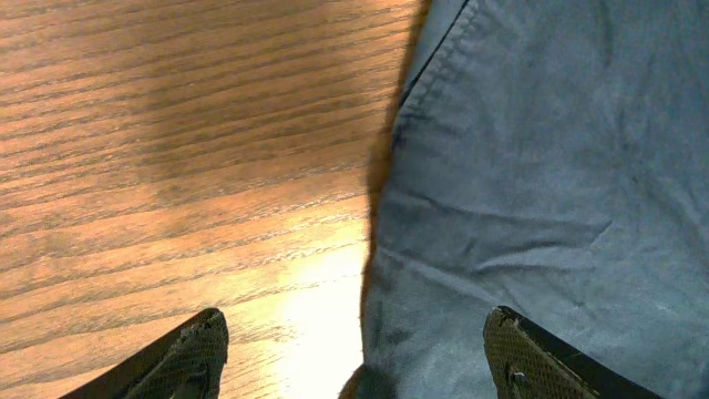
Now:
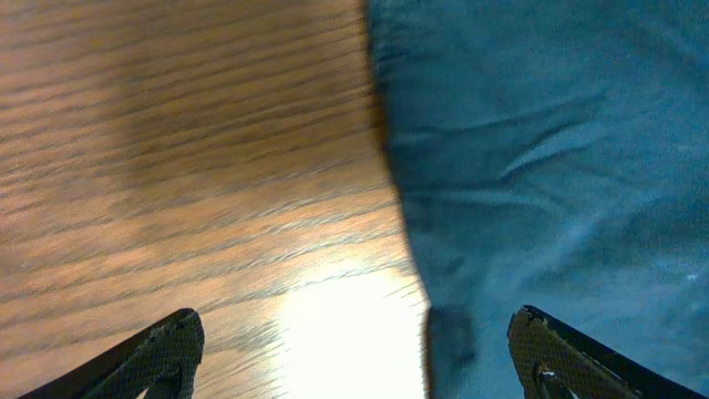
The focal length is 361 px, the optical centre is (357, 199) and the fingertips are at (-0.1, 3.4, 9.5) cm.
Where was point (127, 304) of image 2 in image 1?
[168, 291]
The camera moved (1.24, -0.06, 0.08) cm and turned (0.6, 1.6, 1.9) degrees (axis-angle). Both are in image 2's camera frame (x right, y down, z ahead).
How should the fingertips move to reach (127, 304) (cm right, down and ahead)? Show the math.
Same point in image 1: (168, 291)
Lens distortion: small
Corrected for the turn = (168, 291) rotated by (-0.6, -1.6, -1.9) degrees = (158, 303)
Parallax in x = 158 − 127 = 31 px
Pixels from centre = 158 − 357 = -199 px
Depth = (focal length × move right − pixels from centre × move ahead) ÷ parallax = (361 × 1.24 − (-199) × 0.08) ÷ 31 = (447.64 − (-15.92)) ÷ 31 = 463.56 ÷ 31 = 15.0 cm
Right of the camera = (x − centre x) × depth ÷ focal length = (127 − 357) × 15.0 ÷ 361 = -9.6 cm
Down from the camera = (y − centre y) × depth ÷ focal length = (304 − 199) × 15.0 ÷ 361 = 4.4 cm
Offset = (right, down, depth) − fingertips = (-9.6, 4.4, 15.0) − (-0.1, 3.4, 9.5) = (-9.5, 1.0, 5.5) cm
If I closed now, would that point be between the fingertips? no
